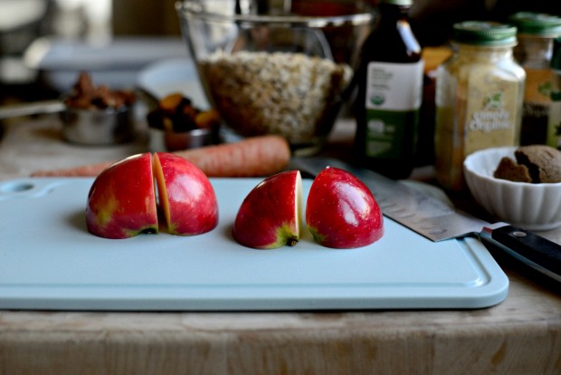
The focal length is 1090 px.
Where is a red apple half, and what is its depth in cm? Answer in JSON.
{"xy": [139, 197], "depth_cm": 63.2}
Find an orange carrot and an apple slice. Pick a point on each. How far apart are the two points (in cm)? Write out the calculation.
Orange carrot: pixel (214, 158), depth ≈ 78.9 cm
Apple slice: pixel (123, 199), depth ≈ 63.4 cm
Gap across the image ≈ 5.2 cm
Depth gap = 78.9 − 63.4 = 15.5 cm
Straight-line distance = √(gap across the image² + depth gap²) = √(5.2² + 15.5²) = 16.3 cm
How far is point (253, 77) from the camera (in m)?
0.806
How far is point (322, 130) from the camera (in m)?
0.852
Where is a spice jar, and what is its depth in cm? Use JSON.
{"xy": [476, 97], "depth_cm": 72.3}
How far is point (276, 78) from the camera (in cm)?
80.3
